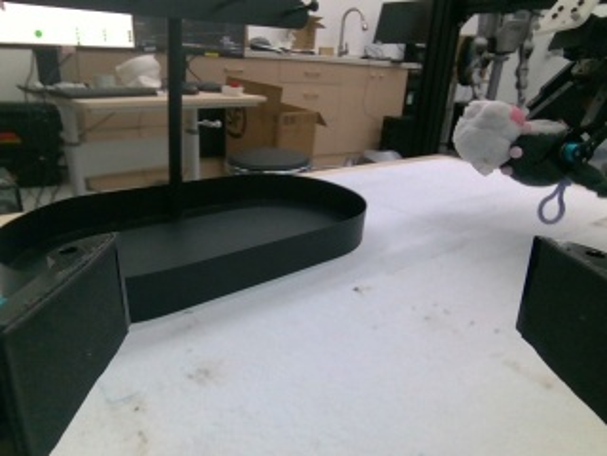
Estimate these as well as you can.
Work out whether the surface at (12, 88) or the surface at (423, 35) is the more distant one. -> surface at (423, 35)
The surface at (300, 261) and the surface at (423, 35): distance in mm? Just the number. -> 3686
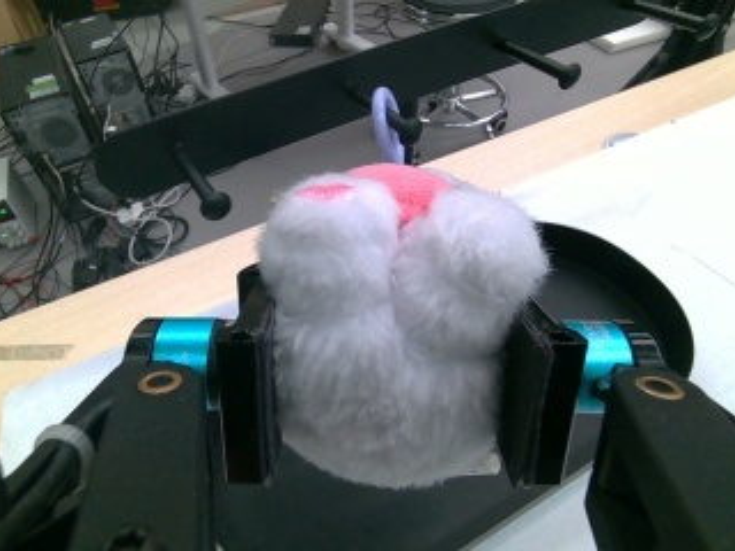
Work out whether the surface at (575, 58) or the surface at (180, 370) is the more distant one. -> surface at (575, 58)
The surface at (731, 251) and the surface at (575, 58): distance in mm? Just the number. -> 1831
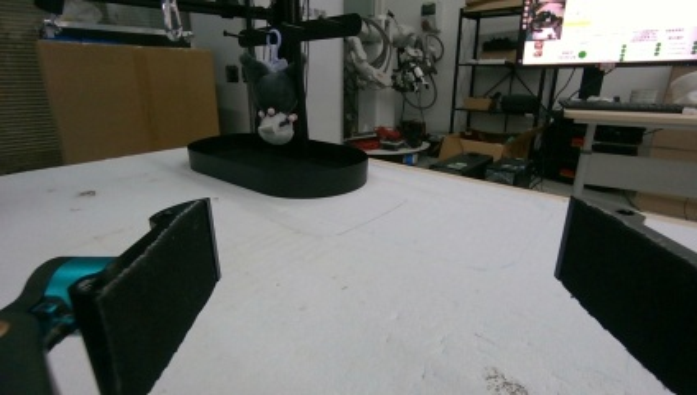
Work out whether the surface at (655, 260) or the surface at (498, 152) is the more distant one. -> surface at (498, 152)
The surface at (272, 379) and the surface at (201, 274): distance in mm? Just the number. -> 105
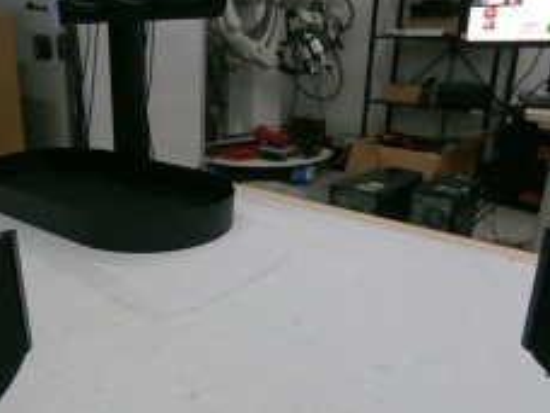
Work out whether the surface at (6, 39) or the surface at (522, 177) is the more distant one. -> surface at (522, 177)
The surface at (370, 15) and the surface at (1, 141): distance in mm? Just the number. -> 2293
